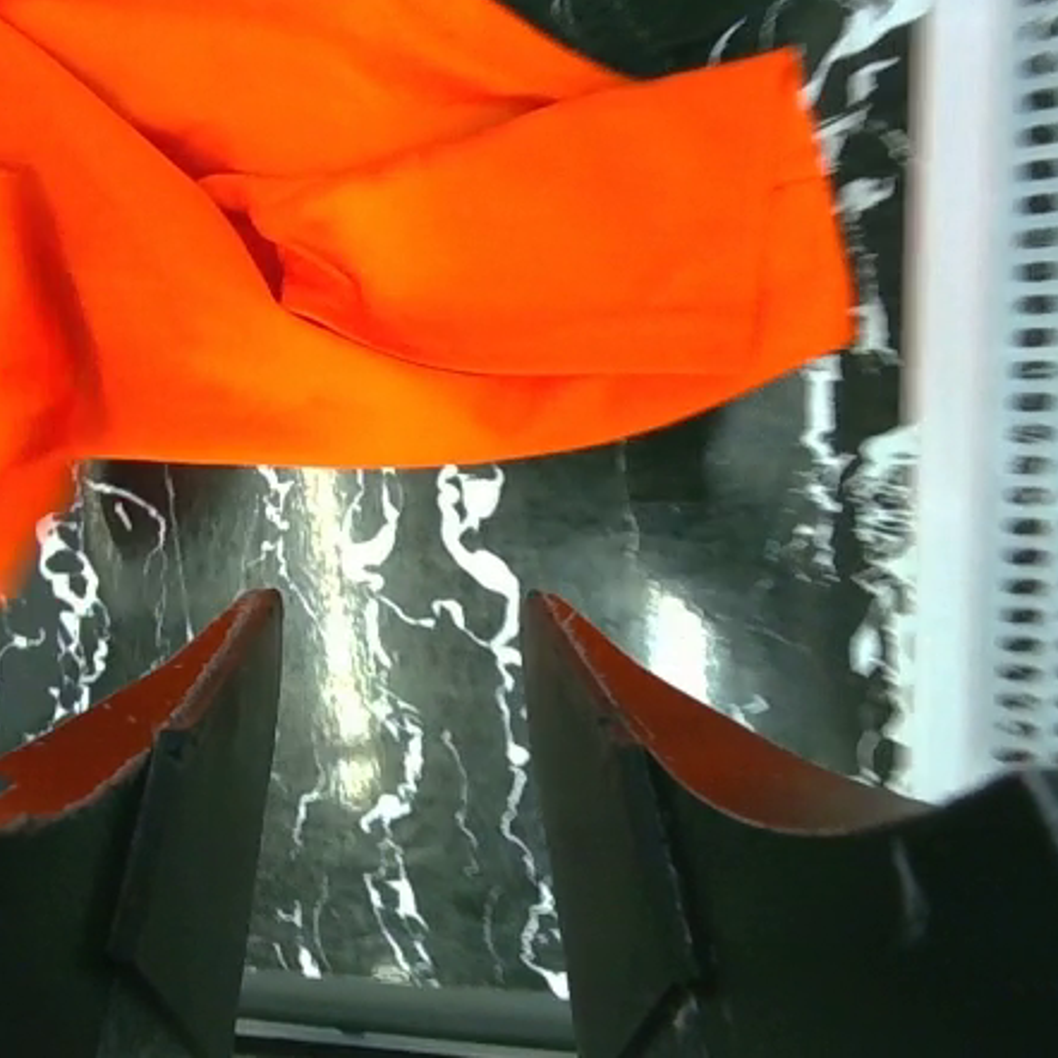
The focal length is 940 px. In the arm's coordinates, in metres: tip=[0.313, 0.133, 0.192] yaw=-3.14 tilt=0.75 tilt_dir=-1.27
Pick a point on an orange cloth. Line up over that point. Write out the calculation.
Orange cloth: at (211, 185)
Spot straight below the gripper: (544, 467)
Offset right in the picture ≈ -0.110 m
Offset up in the picture ≈ 0.096 m
Picture right, in the arm's axes = (cos(yaw), sin(yaw)) = (cos(-3.14), sin(-3.14)) = (-1.000, -0.002)
Picture up, in the arm's axes = (-sin(yaw), cos(yaw)) = (0.002, -1.000)
Move = offset right × picture right + offset up × picture up = -0.110 × (-1.000, -0.002) + 0.096 × (0.002, -1.000) = (0.110, -0.096) m
Target = tip + move = (0.313, 0.133) + (0.110, -0.096) = (0.423, 0.037) m
Distance to move = √(0.110² + (-0.096)²) = 0.146 m
Lined up before the move (within 0.02 m)? 0.146 ≥ 0.02, so no
